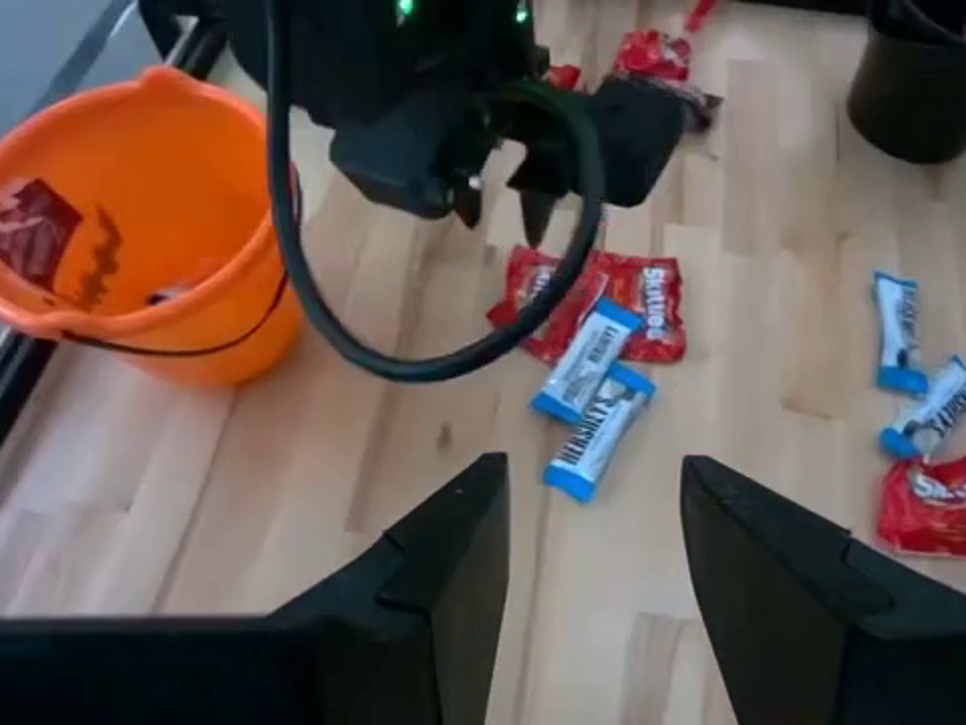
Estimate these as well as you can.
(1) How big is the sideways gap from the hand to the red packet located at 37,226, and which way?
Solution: Close to 11.6 inches to the left.
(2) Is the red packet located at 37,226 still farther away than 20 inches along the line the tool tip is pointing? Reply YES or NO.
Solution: NO.
